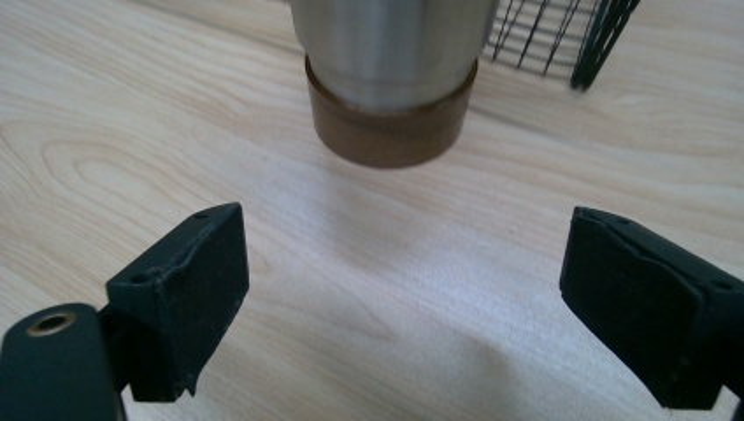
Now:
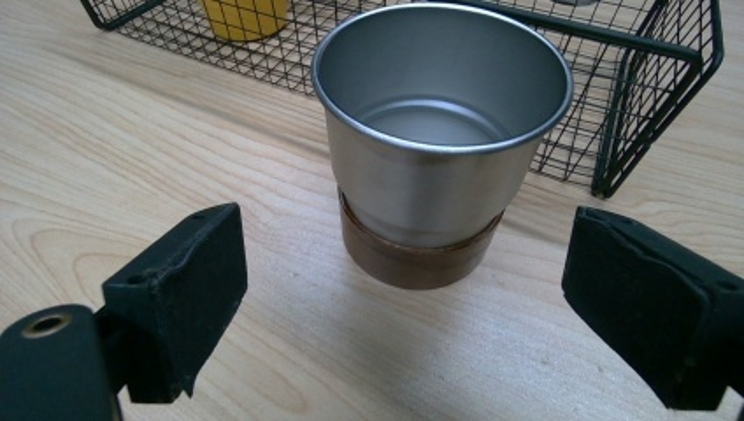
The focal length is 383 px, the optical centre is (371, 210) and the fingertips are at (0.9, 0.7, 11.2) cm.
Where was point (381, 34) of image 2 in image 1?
out of view
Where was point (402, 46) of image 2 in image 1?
out of view
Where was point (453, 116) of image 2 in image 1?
out of view
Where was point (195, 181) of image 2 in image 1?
[167, 78]
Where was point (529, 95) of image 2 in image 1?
out of view
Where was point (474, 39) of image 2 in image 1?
out of view
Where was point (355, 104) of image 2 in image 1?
out of view
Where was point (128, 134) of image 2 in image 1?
[99, 36]
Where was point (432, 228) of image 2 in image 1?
[396, 78]
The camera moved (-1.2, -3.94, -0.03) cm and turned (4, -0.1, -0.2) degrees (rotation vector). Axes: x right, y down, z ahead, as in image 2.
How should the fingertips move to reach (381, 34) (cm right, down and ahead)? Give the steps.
Match in image 1: out of view, so can't triangulate
Estimated depth ≈ 14.0 cm
Right of the camera = (x - centre x) × depth / focal length = (381 - 371) × 14.0 / 383 = 0.4 cm
Down from the camera = (y - centre y) × depth / focal length = (34 - 210) × 14.0 / 383 = -6.4 cm
From the fingertips = (right, down, depth) - fingertips = (0.4, -6.4, 14.0) - (0.9, 0.7, 11.2) = (-0.5, -7.1, 2.8) cm
Between the fingers? no
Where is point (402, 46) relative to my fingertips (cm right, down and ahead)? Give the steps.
Match in image 1: out of view, so can't triangulate
Estimated depth ≈ 14.6 cm
Right of the camera = (x - centre x) × depth / focal length = (402 - 371) × 14.6 / 383 = 1.2 cm
Down from the camera = (y - centre y) × depth / focal length = (46 - 210) × 14.6 / 383 = -6.3 cm
From the fingertips = (right, down, depth) - fingertips = (1.2, -6.3, 14.6) - (0.9, 0.7, 11.2) = (0.3, -7.0, 3.4) cm
Between the fingers? no
